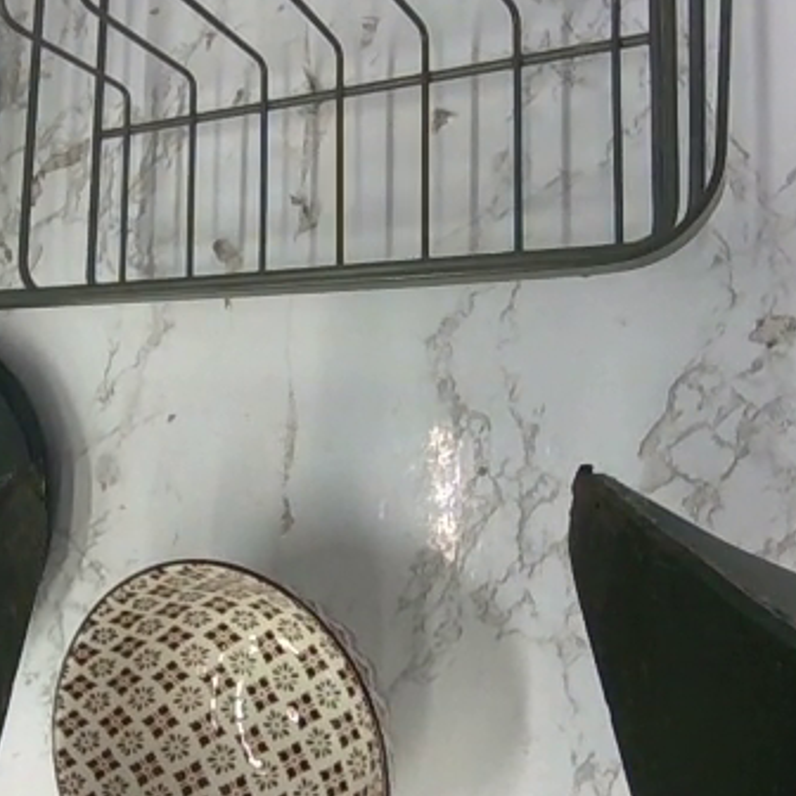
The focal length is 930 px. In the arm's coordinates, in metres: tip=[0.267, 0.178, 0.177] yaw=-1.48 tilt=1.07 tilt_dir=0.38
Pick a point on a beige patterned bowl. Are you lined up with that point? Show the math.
Beige patterned bowl: pixel (221, 756)
Where the gripper would land, going straight down: (548, 491)
Offset right in the picture ≈ -0.077 m
Offset up in the picture ≈ -0.072 m
Picture right, in the arm's axes = (cos(yaw), sin(yaw)) = (cos(-1.48), sin(-1.48)) = (0.091, -0.996)
Picture up, in the arm's axes = (-sin(yaw), cos(yaw)) = (0.996, 0.091)
Move = offset right * picture right + offset up * picture up = -0.077 * (0.091, -0.996) + (-0.072) * (0.996, 0.091) = (-0.079, 0.070) m
New position = tip + move = (0.267, 0.178) + (-0.079, 0.070) = (0.188, 0.248) m
Length of the move = sqrt((-0.079)^2 + 0.070^2) = 0.106 m
Lined up (within 0.02 m)? 0.106 >= 0.02, so no
